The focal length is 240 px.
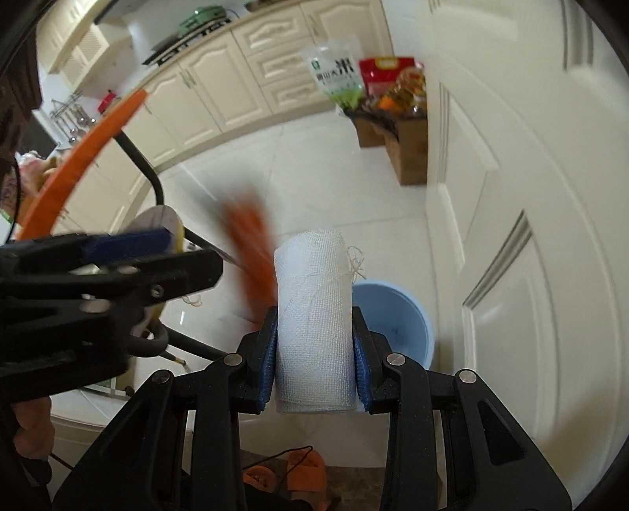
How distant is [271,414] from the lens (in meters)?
0.633

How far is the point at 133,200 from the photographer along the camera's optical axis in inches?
59.31

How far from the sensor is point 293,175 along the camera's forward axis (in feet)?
3.697

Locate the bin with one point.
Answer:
[397,315]

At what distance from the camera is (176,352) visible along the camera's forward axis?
818 mm

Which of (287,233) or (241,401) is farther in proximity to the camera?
(287,233)

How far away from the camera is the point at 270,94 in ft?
4.034

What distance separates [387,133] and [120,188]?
1866 millimetres

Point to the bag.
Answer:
(252, 244)

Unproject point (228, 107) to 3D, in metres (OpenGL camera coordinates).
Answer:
(-0.549, 0.951, -1.301)

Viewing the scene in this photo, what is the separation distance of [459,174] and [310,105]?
4.085 ft

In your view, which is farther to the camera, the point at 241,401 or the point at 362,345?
the point at 362,345

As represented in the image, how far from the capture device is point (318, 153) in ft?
3.798

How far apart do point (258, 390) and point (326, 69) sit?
137.9 centimetres

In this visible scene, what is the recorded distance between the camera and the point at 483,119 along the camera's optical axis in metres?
0.198

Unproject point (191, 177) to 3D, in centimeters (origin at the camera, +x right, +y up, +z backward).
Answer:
(-84.4, 52.9, -147.3)

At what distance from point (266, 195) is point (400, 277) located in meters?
0.717

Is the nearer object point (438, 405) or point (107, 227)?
point (438, 405)

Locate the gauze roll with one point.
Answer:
(313, 315)

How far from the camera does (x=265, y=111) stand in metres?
1.337
